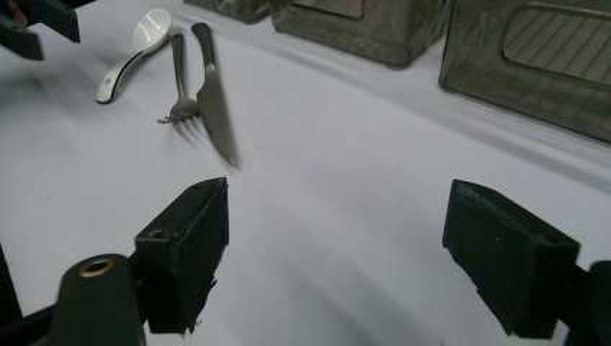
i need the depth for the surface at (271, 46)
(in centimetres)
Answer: Depth: 28.8 centimetres.
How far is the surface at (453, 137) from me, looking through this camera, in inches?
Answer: Close to 7.2 inches.
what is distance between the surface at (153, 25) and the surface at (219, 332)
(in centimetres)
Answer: Looks like 32.2 centimetres.
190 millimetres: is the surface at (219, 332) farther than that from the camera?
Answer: Nope
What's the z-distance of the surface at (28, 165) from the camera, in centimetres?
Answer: 23.6 centimetres.
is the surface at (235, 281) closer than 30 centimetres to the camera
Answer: Yep
